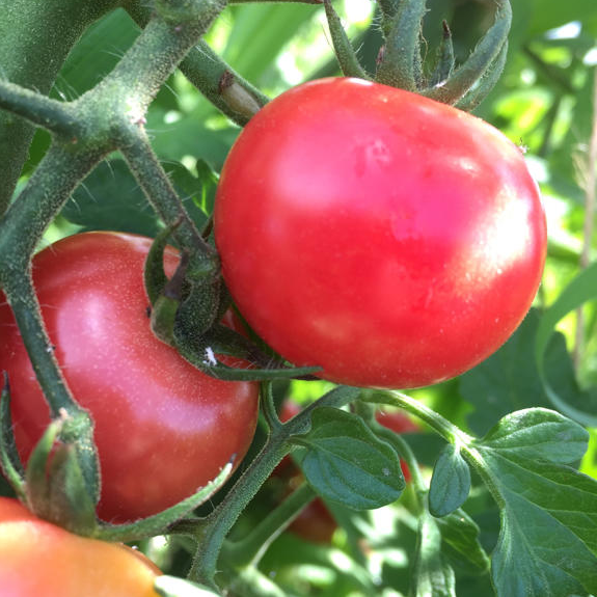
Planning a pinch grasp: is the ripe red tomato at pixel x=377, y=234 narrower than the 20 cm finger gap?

yep

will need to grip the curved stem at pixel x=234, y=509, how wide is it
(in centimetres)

0.4

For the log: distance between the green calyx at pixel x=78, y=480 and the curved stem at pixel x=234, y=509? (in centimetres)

4.9

